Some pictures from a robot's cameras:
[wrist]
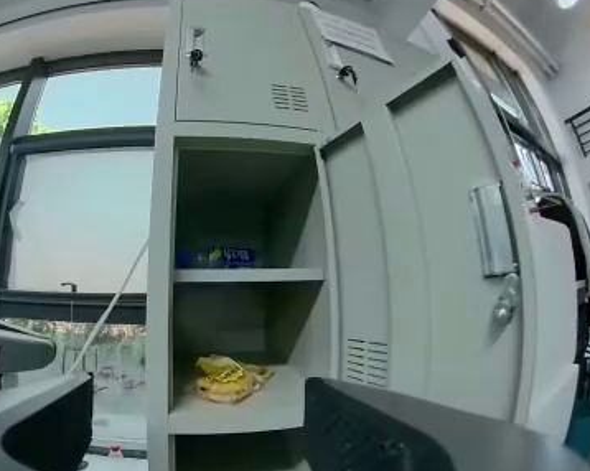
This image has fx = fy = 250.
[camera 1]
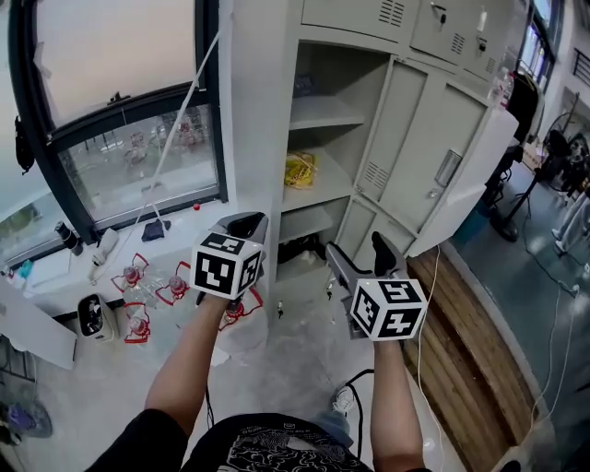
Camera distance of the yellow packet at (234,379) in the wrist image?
35.2 cm
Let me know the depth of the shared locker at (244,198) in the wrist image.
69.3 cm
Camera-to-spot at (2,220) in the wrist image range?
61.4 cm
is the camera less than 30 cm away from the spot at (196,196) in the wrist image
no
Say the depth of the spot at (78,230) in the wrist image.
81.0 cm
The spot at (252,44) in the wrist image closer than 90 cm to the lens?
yes
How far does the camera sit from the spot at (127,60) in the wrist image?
109.8 cm
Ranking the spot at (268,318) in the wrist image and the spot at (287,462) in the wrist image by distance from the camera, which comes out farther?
the spot at (268,318) in the wrist image
